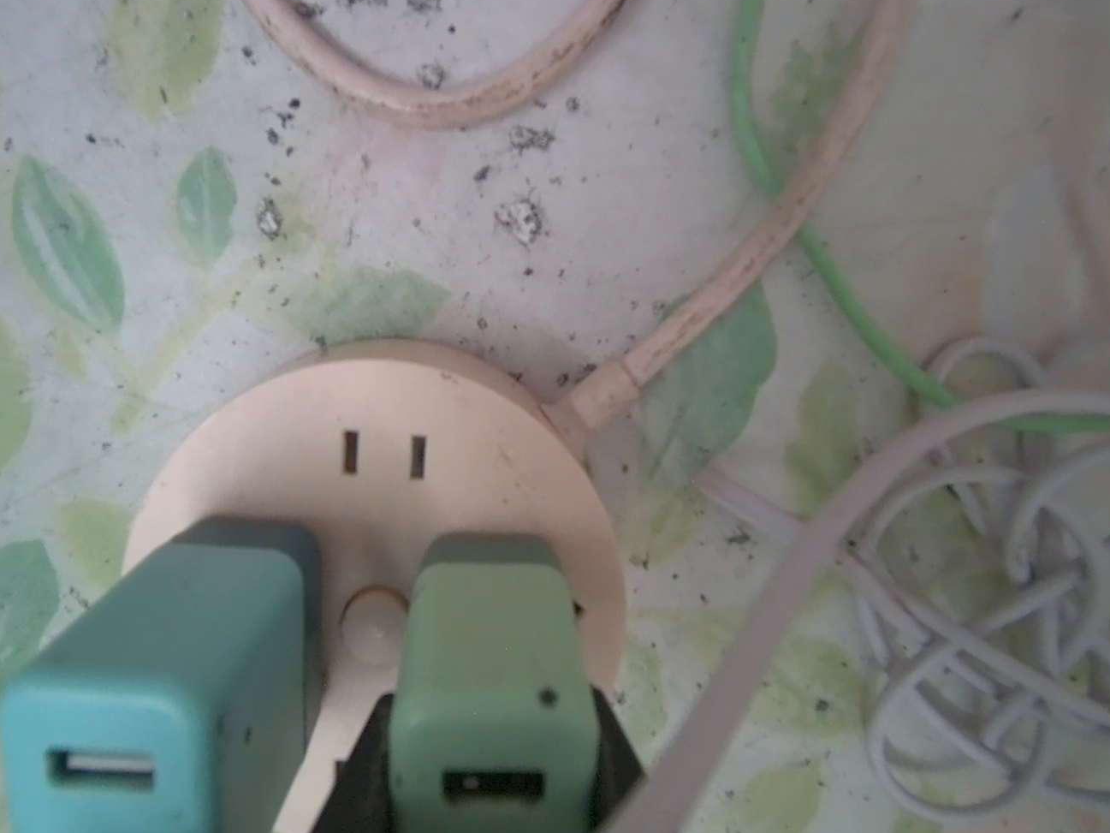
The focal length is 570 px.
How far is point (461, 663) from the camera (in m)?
0.074
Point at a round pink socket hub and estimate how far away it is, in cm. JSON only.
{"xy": [378, 420], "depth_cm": 10.6}
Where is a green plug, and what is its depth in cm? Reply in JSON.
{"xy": [489, 677], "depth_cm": 7.2}
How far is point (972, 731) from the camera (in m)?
0.155
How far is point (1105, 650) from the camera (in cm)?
13.3
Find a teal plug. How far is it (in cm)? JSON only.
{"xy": [156, 677], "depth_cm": 6.9}
